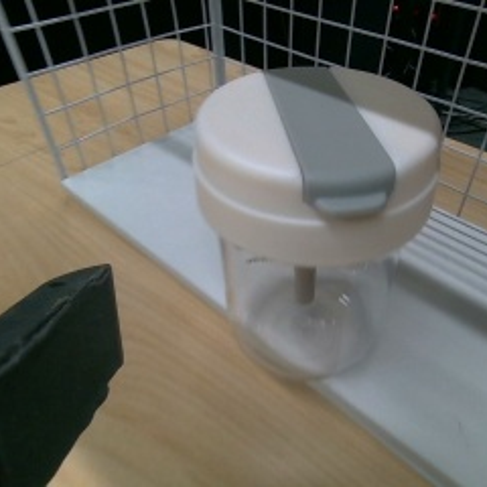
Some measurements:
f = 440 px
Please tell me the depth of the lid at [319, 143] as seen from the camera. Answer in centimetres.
About 12.6 centimetres from the camera.
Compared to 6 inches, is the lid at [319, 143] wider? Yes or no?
no
